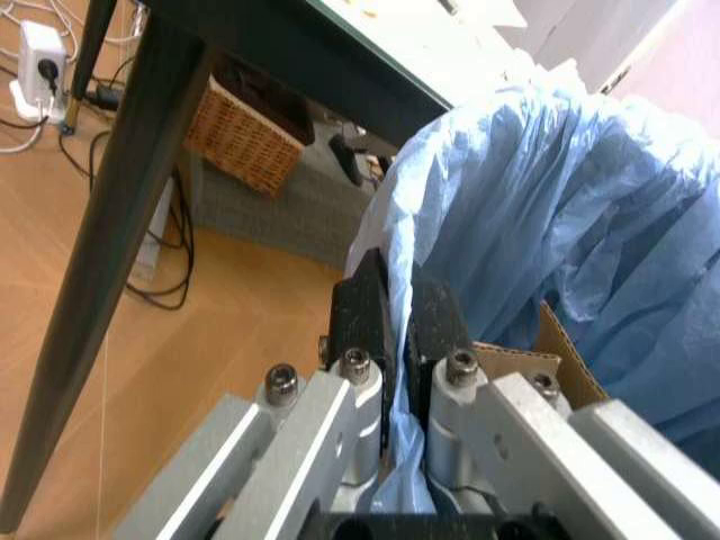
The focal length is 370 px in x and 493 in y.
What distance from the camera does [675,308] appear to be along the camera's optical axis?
18.9cm

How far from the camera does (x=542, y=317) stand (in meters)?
0.22

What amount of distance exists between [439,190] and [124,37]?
1.43 m

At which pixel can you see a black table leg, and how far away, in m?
[113,225], 0.290 m

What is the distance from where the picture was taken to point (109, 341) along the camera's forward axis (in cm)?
75.4

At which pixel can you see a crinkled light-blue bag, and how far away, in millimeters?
(563,215), 196 millimeters

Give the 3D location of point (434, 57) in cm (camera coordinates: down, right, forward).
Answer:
(-13.4, 6.5, 30.3)

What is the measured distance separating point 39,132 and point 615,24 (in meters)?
1.99

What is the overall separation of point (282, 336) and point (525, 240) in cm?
91.9

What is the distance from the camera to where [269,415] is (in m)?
0.09

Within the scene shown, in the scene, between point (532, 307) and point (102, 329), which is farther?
point (102, 329)

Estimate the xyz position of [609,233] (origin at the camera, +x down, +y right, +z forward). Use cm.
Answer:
(-1.5, 13.7, 19.6)

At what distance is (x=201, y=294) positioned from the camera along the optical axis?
948 millimetres

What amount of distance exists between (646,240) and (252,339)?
91.6cm

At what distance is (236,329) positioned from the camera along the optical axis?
0.97m

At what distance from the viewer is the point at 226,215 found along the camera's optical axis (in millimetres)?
1067

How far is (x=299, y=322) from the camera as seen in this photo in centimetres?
111.8

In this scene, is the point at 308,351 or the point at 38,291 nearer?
the point at 38,291

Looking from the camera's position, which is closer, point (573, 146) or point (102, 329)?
point (573, 146)
